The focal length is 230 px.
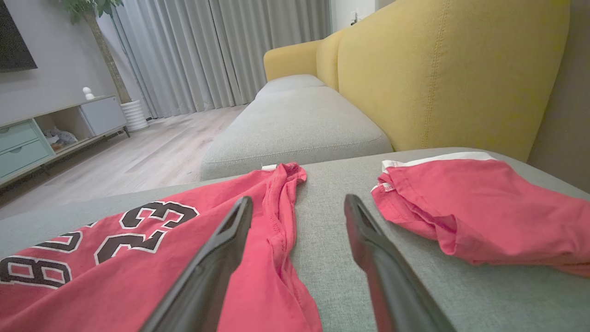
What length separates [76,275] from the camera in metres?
0.189

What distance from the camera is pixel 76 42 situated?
237.7 centimetres

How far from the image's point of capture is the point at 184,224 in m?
0.221

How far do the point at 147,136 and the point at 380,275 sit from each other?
3.041 metres

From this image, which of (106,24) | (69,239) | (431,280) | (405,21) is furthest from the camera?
(106,24)

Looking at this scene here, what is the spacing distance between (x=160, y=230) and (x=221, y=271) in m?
0.194

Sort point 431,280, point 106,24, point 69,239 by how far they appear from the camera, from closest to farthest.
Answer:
1. point 431,280
2. point 69,239
3. point 106,24

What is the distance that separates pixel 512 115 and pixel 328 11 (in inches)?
129.08

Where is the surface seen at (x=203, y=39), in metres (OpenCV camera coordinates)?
(-1.268, -1.997, 3.074)

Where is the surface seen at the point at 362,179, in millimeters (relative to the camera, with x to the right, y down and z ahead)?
(101, -8, 340)

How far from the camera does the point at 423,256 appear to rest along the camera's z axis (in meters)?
0.205

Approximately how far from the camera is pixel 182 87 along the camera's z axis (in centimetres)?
335.6

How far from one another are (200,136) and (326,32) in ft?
7.472

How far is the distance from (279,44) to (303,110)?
2.836 meters

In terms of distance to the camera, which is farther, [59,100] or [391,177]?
[59,100]

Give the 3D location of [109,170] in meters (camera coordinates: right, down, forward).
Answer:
(-1.444, -0.112, 1.728)

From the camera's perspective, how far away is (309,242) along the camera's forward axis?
0.234 metres

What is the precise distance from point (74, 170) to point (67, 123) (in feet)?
2.048

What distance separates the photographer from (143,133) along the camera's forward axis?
108.23 inches

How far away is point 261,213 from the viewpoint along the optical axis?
274 mm

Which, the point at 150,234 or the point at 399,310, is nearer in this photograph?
the point at 399,310

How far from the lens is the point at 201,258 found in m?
0.072

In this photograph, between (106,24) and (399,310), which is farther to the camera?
(106,24)
